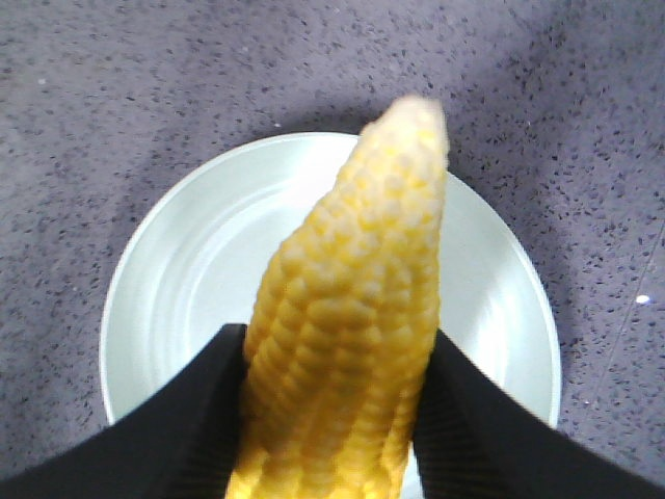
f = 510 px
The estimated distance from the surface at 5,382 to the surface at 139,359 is 91 millimetres.
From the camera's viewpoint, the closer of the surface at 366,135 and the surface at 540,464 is the surface at 540,464.
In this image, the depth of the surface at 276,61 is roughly 250 millimetres.
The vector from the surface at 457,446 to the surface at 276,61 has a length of 211 millimetres.
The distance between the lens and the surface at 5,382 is 274 millimetres.
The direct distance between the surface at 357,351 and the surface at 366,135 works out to 43 millimetres.
